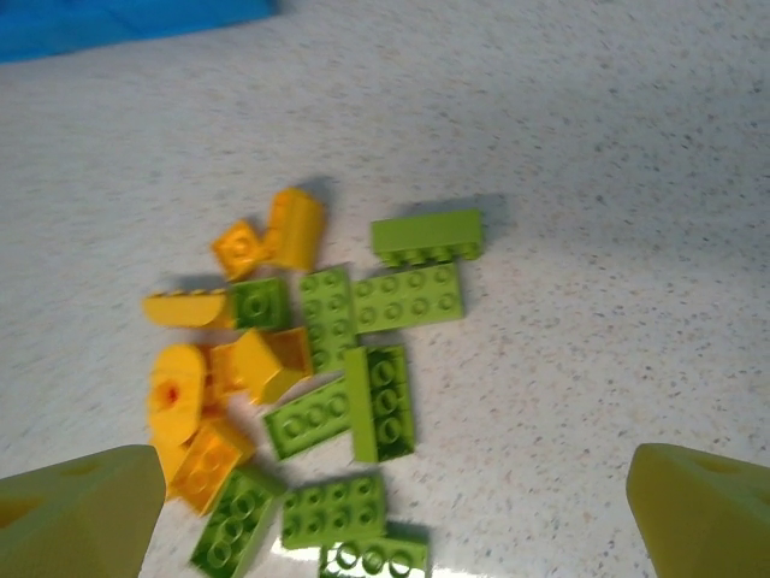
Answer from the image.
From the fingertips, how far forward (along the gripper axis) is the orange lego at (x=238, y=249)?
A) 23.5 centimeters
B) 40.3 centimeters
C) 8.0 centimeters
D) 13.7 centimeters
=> A)
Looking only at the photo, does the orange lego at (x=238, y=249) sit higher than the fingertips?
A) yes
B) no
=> A)
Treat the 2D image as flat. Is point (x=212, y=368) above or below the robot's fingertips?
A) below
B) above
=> B)
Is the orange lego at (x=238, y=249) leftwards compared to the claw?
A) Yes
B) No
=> A)
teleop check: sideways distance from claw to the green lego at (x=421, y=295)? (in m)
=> right by 0.018 meters
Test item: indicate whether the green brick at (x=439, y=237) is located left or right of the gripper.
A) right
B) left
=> A)
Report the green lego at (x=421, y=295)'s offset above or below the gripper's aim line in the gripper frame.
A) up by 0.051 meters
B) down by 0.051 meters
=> B)
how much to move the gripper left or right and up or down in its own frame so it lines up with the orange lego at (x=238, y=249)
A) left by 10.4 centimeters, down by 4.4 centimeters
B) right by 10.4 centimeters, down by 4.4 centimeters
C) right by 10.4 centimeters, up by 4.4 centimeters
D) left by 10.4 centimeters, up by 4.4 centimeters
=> A)
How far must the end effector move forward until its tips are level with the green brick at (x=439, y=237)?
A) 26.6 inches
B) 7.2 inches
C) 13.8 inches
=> B)
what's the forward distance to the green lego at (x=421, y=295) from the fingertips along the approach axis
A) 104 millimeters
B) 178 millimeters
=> B)
